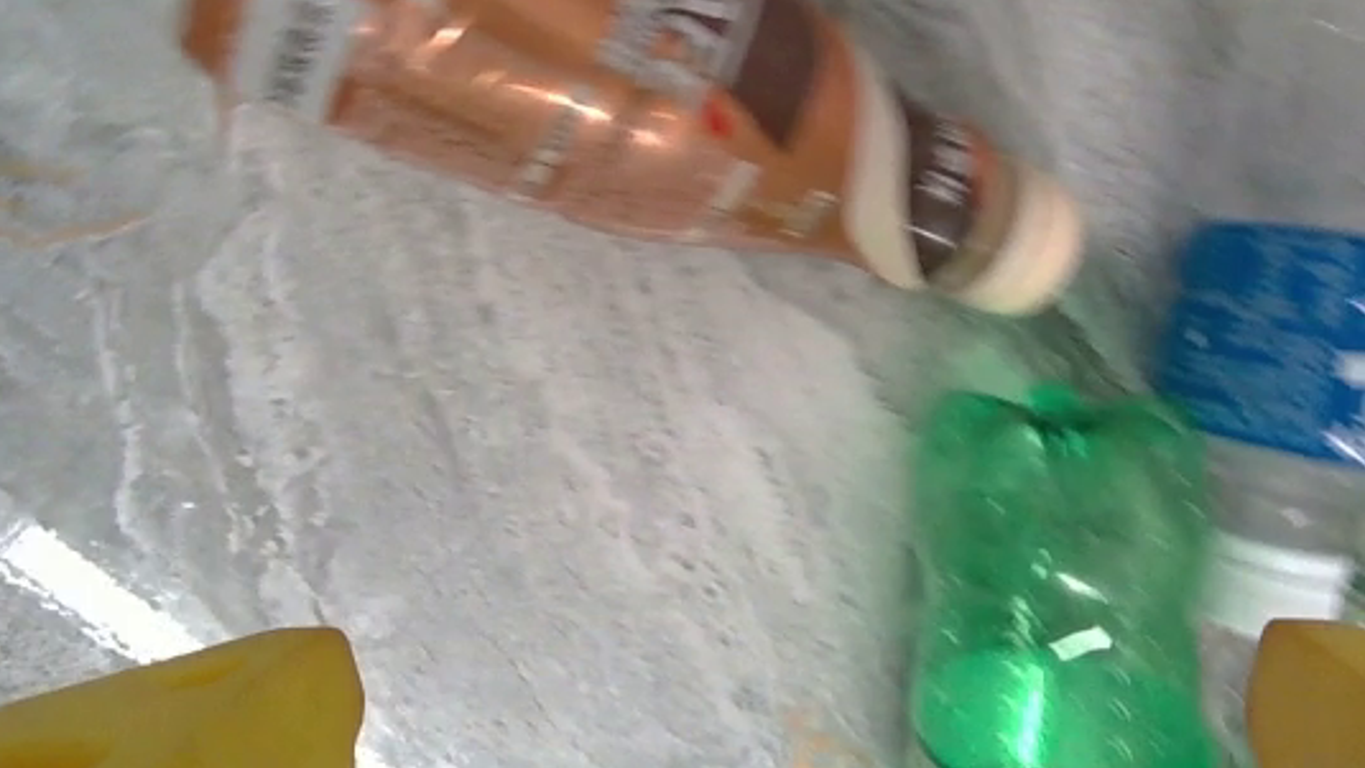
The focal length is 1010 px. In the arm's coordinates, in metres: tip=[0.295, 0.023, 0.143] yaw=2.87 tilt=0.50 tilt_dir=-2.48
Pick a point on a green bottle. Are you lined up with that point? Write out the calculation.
Green bottle: pixel (1055, 672)
Going straight down, the gripper lands at: (616, 442)
Offset right in the picture ~ 0.077 m
Offset up in the picture ~ -0.040 m
Picture right, in the arm's axes = (cos(yaw), sin(yaw)) = (cos(2.87), sin(2.87)) = (-0.963, 0.268)
Picture up, in the arm's axes = (-sin(yaw), cos(yaw)) = (-0.268, -0.963)
Move = offset right * picture right + offset up * picture up = 0.077 * (-0.963, 0.268) + (-0.040) * (-0.268, -0.963) = (-0.063, 0.059) m
Goal = tip + move = (0.295, 0.023) + (-0.063, 0.059) = (0.232, 0.082) m
Distance to move = sqrt((-0.063)**2 + 0.059**2) = 0.086 m
Lined up (within 0.02 m)? 0.086 >= 0.02, so no
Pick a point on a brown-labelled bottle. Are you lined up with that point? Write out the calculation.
Brown-labelled bottle: pixel (598, 49)
Going straight down, the gripper lands at: (616, 442)
Offset right in the picture ~ -0.009 m
Offset up in the picture ~ 0.071 m
Picture right, in the arm's axes = (cos(yaw), sin(yaw)) = (cos(2.87), sin(2.87)) = (-0.963, 0.268)
Picture up, in the arm's axes = (-sin(yaw), cos(yaw)) = (-0.268, -0.963)
Move = offset right * picture right + offset up * picture up = -0.009 * (-0.963, 0.268) + 0.071 * (-0.268, -0.963) = (-0.010, -0.071) m
Goal = tip + move = (0.295, 0.023) + (-0.010, -0.071) = (0.285, -0.048) m
Distance to move = sqrt((-0.010)**2 + (-0.071)**2) = 0.072 m
Lined up (within 0.02 m)? 0.072 >= 0.02, so no
